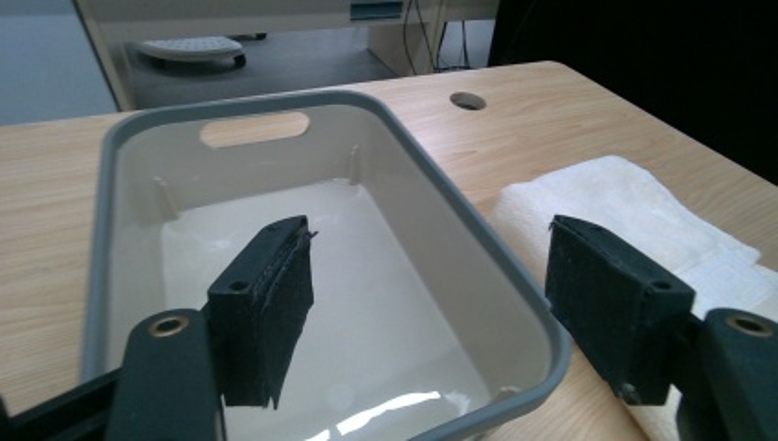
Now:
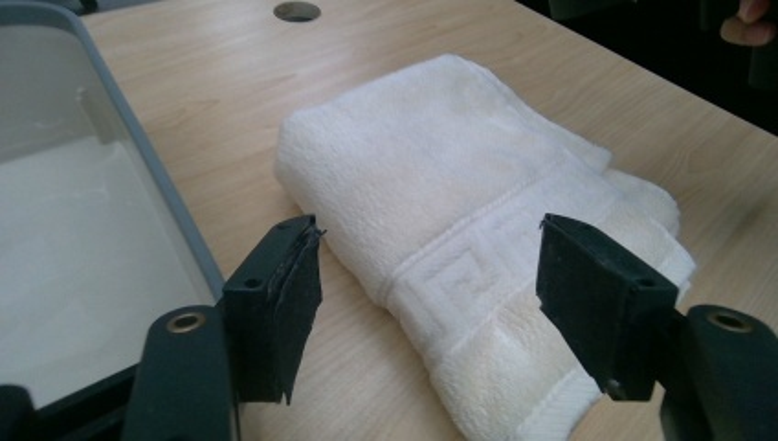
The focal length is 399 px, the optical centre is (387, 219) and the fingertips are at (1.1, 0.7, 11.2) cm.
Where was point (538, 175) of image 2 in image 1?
[700, 259]
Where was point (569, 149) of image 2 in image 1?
[723, 244]
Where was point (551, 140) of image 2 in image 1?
[706, 234]
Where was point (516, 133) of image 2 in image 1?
[677, 224]
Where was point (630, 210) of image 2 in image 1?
out of view
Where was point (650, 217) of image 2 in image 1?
out of view
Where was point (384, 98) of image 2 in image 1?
[576, 183]
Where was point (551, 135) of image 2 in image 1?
[705, 230]
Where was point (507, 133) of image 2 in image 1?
[670, 223]
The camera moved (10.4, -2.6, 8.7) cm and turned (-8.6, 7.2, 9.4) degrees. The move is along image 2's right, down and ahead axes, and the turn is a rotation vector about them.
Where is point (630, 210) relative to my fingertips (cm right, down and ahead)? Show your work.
Match in image 1: out of view, so can't triangulate
Depth by eye: about 22.2 cm
Right of the camera: about 13.7 cm
Down from the camera: about -0.5 cm
From the fingertips = (right, down, depth) - fingertips = (13.7, -0.5, 22.2) - (1.1, 0.7, 11.2) = (12.6, -1.2, 11.0) cm
Between the fingers? no
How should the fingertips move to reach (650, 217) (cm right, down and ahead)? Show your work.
Match in image 1: out of view, so can't triangulate
Depth by eye: about 22.1 cm
Right of the camera = (x - centre x) * depth / focal length = (650 - 387) * 22.1 / 399 = 14.6 cm
Down from the camera = (y - centre y) * depth / focal length = (217 - 219) * 22.1 / 399 = -0.1 cm
From the fingertips = (right, down, depth) - fingertips = (14.6, -0.1, 22.1) - (1.1, 0.7, 11.2) = (13.5, -0.8, 10.9) cm
Between the fingers? no
